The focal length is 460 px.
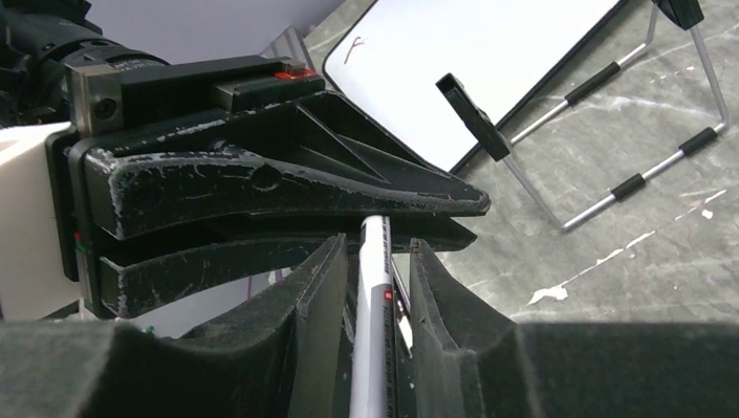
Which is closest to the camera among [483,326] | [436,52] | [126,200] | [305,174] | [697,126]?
[483,326]

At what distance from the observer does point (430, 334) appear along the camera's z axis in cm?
7.5

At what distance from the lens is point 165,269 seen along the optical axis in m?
0.137

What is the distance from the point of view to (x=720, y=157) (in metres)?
0.332

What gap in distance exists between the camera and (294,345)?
0.246 feet

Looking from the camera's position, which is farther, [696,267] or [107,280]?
[696,267]

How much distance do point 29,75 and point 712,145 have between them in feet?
1.401

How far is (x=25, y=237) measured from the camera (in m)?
0.128

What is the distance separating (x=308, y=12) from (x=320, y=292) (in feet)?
2.258

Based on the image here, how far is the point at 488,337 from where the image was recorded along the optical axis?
0.235ft

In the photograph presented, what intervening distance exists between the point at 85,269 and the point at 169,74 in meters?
0.063

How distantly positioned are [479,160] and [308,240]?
33.2cm

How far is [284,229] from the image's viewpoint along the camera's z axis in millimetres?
153

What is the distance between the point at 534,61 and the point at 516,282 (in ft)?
0.712

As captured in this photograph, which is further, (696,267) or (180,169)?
(696,267)

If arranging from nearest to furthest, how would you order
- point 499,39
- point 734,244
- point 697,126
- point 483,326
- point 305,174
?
point 483,326, point 305,174, point 734,244, point 697,126, point 499,39

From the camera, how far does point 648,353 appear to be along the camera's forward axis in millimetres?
32

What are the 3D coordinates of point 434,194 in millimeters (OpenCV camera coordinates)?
(24, -5, 163)

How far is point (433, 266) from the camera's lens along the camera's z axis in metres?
0.114

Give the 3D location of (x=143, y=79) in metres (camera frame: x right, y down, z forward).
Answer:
(-0.066, -0.038, 0.135)

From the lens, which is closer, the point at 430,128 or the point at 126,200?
the point at 126,200

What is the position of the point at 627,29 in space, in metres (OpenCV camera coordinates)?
(0.241, -0.167, 0.402)

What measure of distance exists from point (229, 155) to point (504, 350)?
0.362 feet
